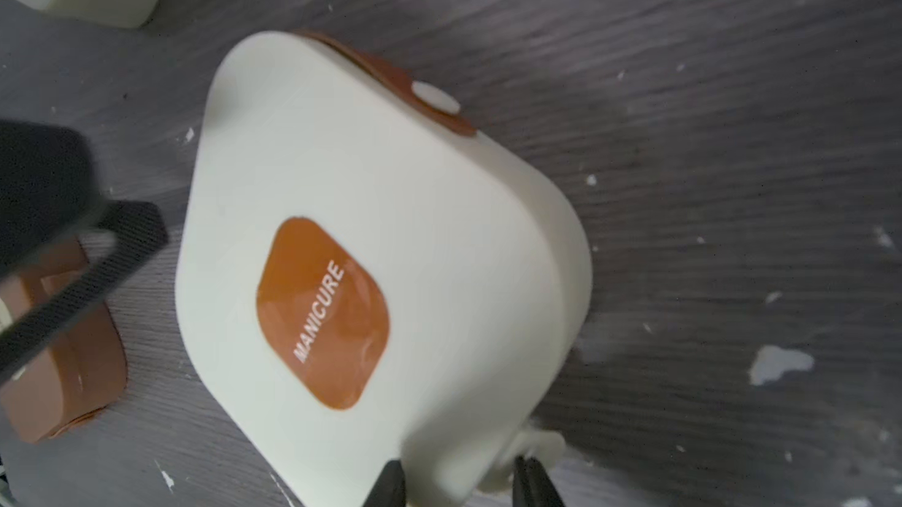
How far do I shift left or right to line up with the orange label seen at [321, 301]? Use a full sentence.
The left/right displacement of the orange label seen at [321, 301] relative to the tool tip is 3.6 centimetres left.
Along the approach axis, how far is the orange label seen at [321, 301] ahead of the jaws? Use a full sentence.
Looking down the gripper's axis, the fingertips are behind the orange label seen at [321, 301] by 1.5 centimetres.
